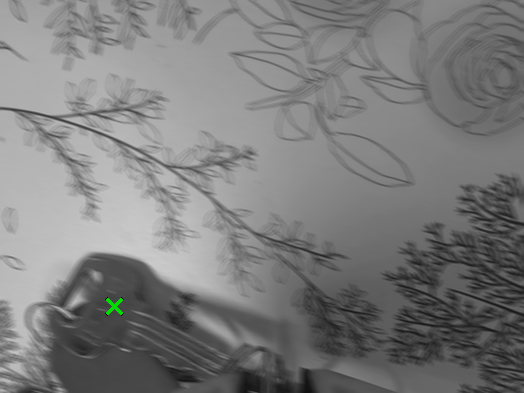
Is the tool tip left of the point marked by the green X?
No

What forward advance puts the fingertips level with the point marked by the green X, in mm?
About 17 mm

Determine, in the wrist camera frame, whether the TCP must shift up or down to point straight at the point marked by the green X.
Up

